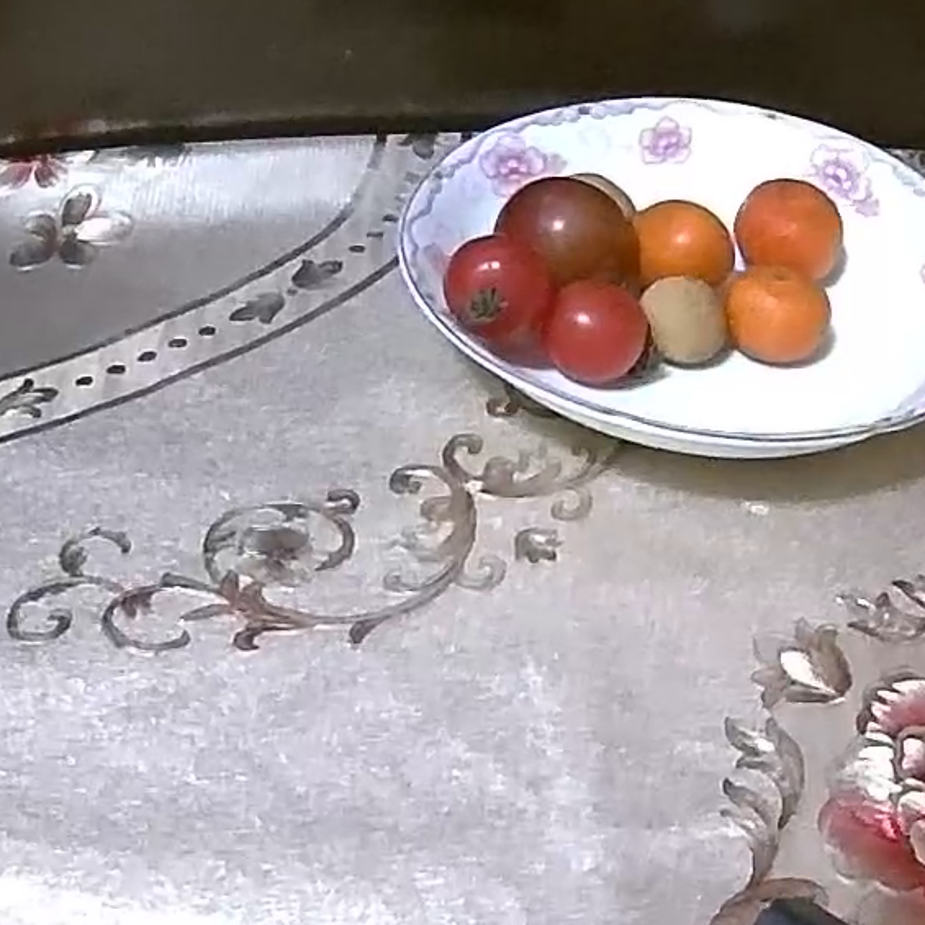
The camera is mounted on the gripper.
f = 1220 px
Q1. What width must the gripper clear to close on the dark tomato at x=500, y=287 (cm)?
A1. Approx. 2.9 centimetres

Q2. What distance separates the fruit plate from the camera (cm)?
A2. Approx. 33.8 centimetres

